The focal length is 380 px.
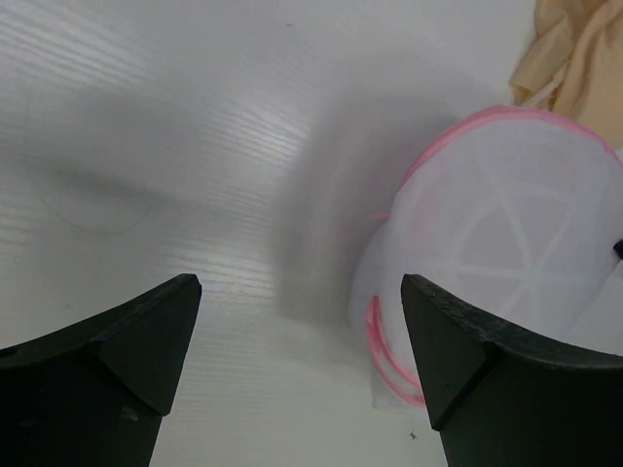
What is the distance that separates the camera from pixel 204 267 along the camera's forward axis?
0.210 metres

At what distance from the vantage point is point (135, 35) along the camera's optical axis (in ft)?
0.537

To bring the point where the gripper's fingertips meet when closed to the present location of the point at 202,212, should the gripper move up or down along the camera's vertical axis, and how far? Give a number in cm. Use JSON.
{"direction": "up", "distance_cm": 3.0}

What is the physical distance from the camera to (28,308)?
0.175 meters

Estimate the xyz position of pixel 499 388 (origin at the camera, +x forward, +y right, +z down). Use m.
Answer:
(0.072, 0.035, 0.029)

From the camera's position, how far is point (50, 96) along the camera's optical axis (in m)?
0.156

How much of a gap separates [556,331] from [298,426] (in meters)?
0.186

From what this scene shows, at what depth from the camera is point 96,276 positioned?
18.5 centimetres

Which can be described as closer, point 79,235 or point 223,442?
point 79,235

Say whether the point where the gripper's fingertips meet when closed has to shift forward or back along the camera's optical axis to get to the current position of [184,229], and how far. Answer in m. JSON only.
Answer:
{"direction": "forward", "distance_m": 0.049}

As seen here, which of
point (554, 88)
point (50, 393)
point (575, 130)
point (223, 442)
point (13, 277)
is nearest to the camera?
point (50, 393)

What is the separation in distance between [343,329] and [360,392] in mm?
68

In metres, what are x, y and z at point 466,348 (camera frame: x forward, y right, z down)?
(0.087, 0.035, 0.025)

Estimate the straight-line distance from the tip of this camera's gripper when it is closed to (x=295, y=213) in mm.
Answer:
84

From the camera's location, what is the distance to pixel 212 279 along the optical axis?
0.215m

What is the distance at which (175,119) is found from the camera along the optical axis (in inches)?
7.13

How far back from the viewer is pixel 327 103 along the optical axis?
0.216 meters

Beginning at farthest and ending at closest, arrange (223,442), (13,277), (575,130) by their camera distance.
1. (223,442)
2. (575,130)
3. (13,277)

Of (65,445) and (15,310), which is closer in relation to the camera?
(65,445)

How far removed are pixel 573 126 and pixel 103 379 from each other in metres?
0.231

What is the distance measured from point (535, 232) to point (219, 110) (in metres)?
0.175

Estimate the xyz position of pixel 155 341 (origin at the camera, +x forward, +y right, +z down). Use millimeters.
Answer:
(109, -46, 30)

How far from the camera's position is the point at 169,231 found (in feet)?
0.641

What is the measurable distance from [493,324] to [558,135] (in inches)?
5.96

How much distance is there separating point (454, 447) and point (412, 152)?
0.647ft

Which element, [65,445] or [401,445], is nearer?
[65,445]

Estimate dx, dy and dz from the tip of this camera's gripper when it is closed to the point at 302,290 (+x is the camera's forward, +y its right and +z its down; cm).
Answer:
(9.8, -0.2, 1.7)
